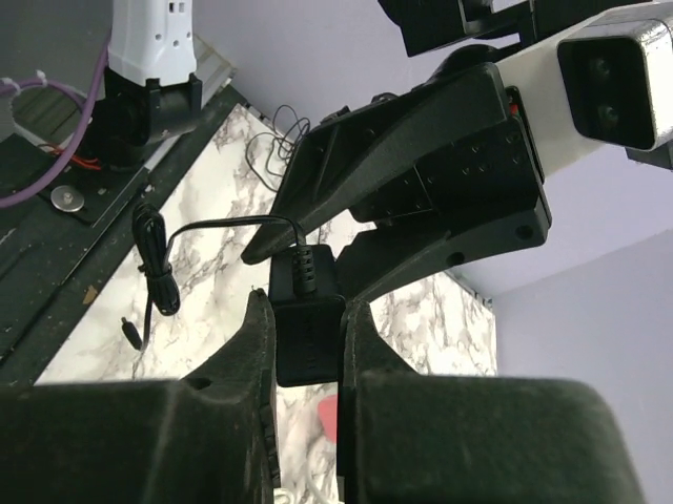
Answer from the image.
the point at [444, 238] or the point at [271, 298] nearer to camera -> The point at [271, 298]
closer one? the point at [644, 137] / the point at [539, 148] -> The point at [644, 137]
How far from the camera would you say the point at [249, 483] is? -> Approx. 7.8 centimetres
Along the viewing direction, how far away is the point at [570, 293]? -> Approx. 83.5 centimetres
what is distance of the point at [621, 205] to the camera -> Approx. 73.5 centimetres
